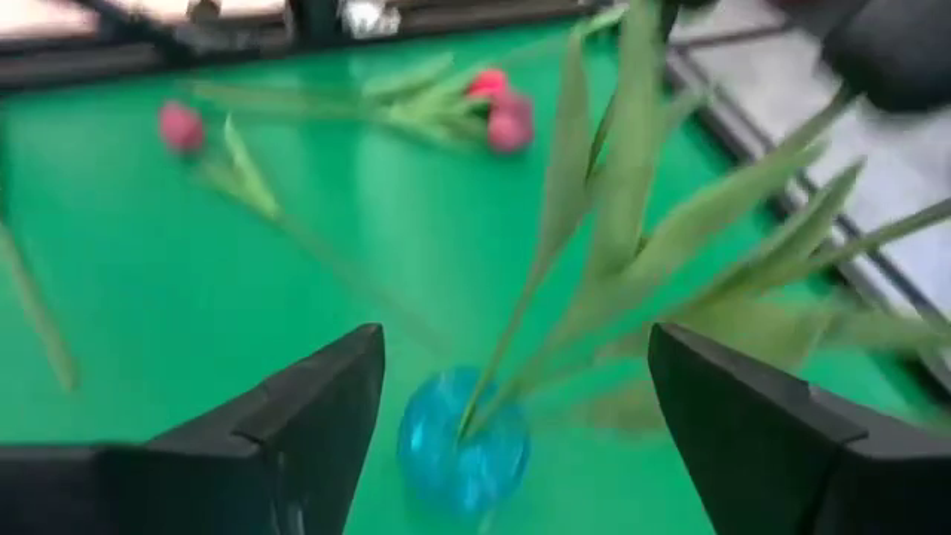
<question>The stem at (27,289) is fixed in place. Closer to the camera or farther from it: which way does the blue vase at (464,474) have to go to reach it?
[A] farther
[B] closer</question>
<answer>A</answer>
<question>Is the gripper located left or right of the stem at (27,289) in the camera view?
[A] right
[B] left</question>
<answer>A</answer>
<question>Locate the stem at (27,289) first; is the blue vase at (464,474) on its left or right side in the image?
[A] right
[B] left</question>
<answer>A</answer>
<question>Can you tell me whether the gripper should move up or down in the image to get closer to the blue vase at (464,474)?
[A] up
[B] down</question>
<answer>B</answer>
